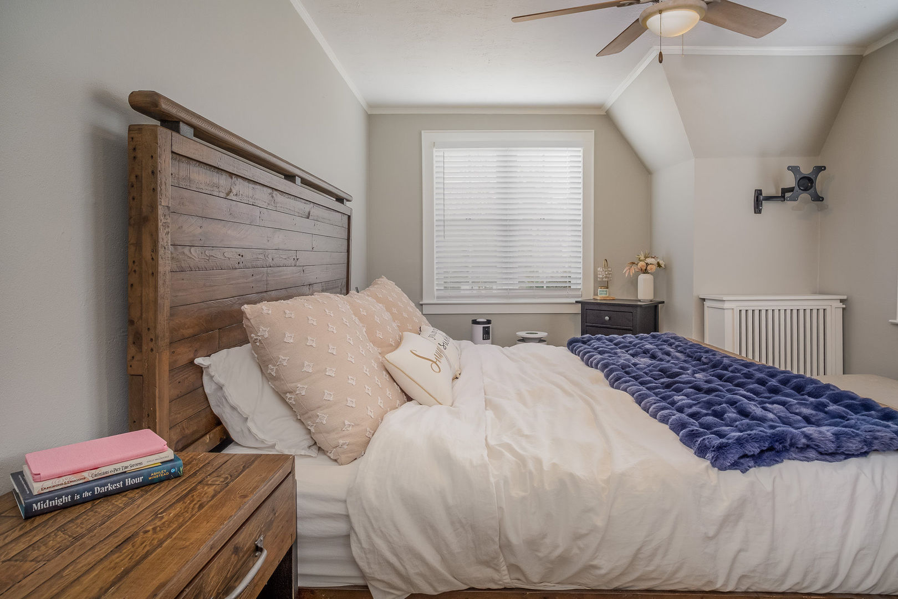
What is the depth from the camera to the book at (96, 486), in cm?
94.9
